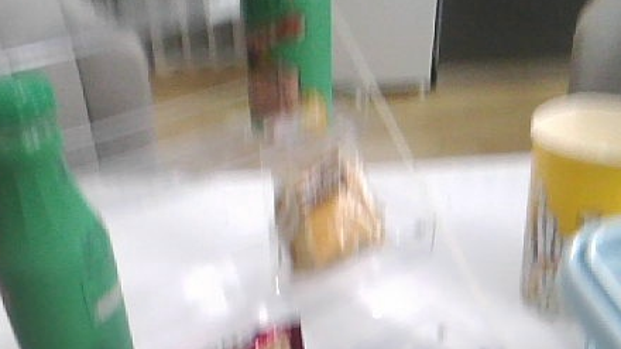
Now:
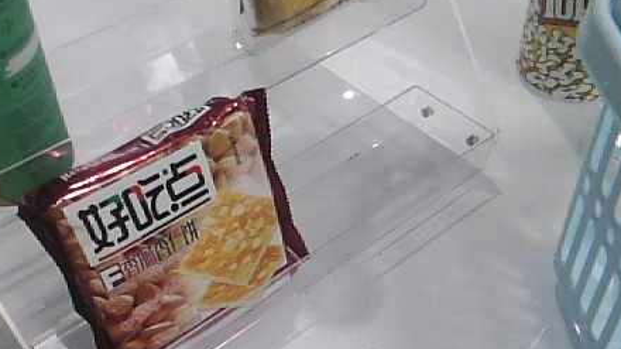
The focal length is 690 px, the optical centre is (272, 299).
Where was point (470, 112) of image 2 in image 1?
[481, 331]
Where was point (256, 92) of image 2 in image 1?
[292, 322]
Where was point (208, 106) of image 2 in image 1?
[252, 334]
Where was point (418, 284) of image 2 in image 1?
out of view
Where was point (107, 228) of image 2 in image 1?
out of view
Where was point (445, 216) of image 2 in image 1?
out of view
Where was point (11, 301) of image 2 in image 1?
out of view
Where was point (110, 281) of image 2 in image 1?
out of view
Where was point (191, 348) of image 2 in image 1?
out of view
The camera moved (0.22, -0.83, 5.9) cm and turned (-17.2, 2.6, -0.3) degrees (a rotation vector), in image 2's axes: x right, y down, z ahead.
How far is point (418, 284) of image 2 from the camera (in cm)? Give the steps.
Same point in image 1: out of view, so can't triangulate
Depth ≈ 45.6 cm
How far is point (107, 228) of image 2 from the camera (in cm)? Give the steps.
Same point in image 1: out of view, so can't triangulate
Depth ≈ 34.6 cm
